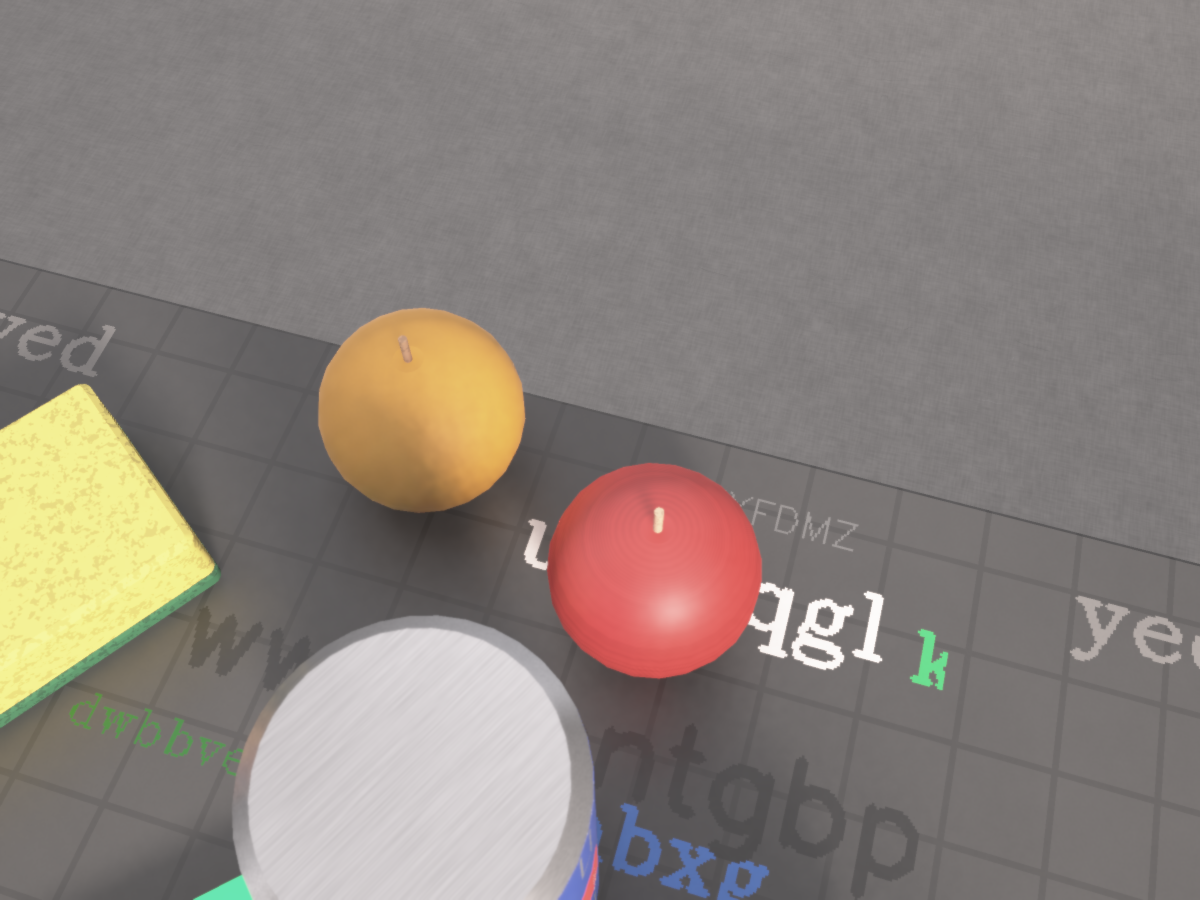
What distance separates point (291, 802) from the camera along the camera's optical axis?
0.662 ft

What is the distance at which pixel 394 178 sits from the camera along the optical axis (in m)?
1.448

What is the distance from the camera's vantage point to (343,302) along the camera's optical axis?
1356 mm

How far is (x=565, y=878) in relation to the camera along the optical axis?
19.9cm

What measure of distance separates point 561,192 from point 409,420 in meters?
1.161

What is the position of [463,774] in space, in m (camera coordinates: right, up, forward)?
(-0.025, -0.059, 0.204)

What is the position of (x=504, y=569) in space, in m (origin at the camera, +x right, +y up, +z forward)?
(-0.030, -0.037, 0.354)

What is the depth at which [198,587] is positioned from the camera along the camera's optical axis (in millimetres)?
347

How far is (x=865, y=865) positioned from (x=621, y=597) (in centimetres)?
10.3

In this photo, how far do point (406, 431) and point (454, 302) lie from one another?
105.7cm

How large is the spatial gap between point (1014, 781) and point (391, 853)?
200 mm

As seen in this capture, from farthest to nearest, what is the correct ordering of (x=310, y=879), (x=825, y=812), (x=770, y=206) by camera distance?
(x=770, y=206), (x=825, y=812), (x=310, y=879)

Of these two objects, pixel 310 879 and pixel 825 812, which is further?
pixel 825 812

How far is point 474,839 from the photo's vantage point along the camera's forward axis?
0.199m

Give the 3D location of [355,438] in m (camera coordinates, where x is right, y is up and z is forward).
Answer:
(-0.070, 0.003, 0.323)

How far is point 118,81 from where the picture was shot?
1.534 m

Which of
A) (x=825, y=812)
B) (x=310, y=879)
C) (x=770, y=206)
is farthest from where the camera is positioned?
(x=770, y=206)

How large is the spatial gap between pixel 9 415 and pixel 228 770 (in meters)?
0.151

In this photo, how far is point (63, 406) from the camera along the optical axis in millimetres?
349

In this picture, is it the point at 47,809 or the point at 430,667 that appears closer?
the point at 430,667

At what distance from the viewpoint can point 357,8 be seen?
5.246ft

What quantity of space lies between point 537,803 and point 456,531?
167 mm

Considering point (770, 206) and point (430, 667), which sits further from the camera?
point (770, 206)
